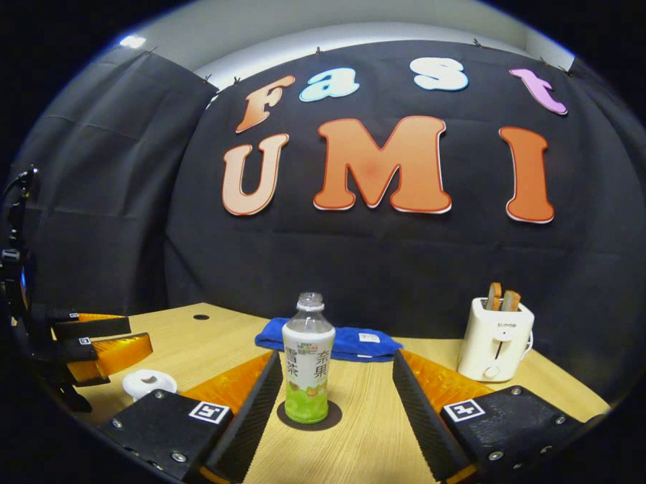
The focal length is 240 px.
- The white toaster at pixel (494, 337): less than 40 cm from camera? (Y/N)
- Y
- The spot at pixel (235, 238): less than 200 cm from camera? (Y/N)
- Y
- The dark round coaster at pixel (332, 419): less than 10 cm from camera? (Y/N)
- N
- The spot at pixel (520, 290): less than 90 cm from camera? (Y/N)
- Y
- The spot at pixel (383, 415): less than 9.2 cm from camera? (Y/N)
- N
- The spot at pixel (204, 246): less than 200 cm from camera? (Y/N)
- Y
